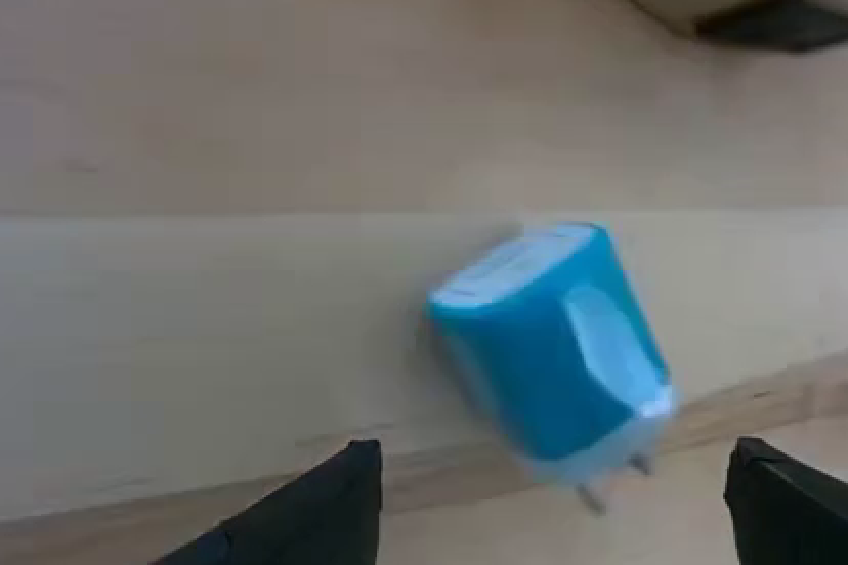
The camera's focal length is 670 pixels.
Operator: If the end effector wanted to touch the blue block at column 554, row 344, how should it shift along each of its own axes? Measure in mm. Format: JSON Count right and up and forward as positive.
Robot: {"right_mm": -2, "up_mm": 24, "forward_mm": -7}
